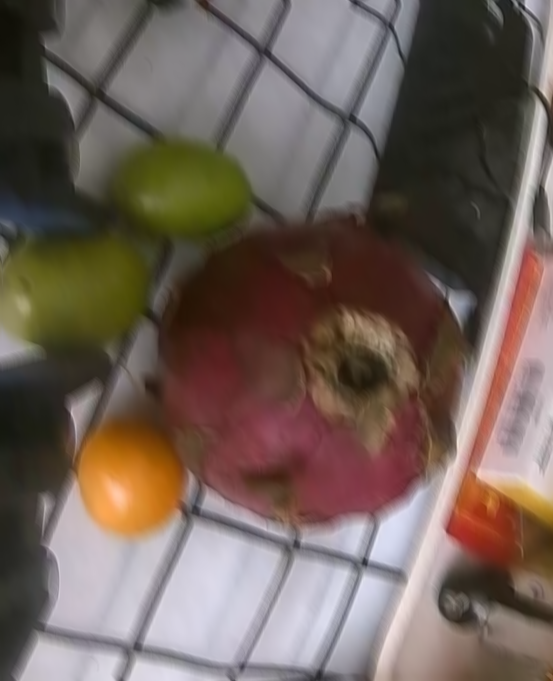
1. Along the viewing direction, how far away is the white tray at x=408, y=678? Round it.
Around 25 centimeters.
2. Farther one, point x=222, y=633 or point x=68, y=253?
Point x=222, y=633.
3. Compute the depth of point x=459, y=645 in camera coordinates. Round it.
Around 27 centimeters.
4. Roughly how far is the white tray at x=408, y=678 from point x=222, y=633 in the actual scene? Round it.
Around 10 centimeters.
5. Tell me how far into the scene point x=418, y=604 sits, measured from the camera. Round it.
Around 25 centimeters.
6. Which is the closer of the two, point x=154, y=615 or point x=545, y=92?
Point x=154, y=615.
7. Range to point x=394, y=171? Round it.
Around 23 centimeters.
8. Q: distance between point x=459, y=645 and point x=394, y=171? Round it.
Around 21 centimeters.
